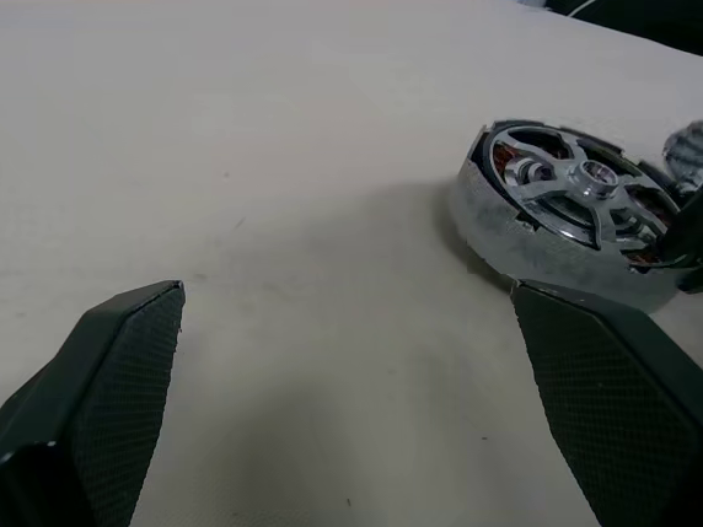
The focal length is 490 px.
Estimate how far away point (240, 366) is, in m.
0.132
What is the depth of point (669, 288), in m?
0.159
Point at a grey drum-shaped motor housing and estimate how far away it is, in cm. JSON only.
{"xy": [515, 241], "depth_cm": 16.4}
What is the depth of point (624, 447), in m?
0.067
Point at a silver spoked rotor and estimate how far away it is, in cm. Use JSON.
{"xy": [578, 189], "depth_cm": 17.5}
